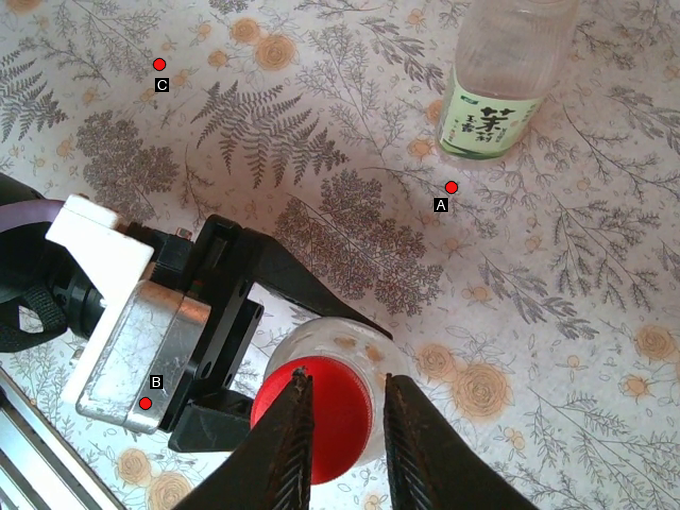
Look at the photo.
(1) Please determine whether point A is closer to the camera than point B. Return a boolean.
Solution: false
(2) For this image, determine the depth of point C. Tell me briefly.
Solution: Depth: 41.4 centimeters.
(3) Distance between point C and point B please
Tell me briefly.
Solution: Roughly 39.5 centimeters in a straight line.
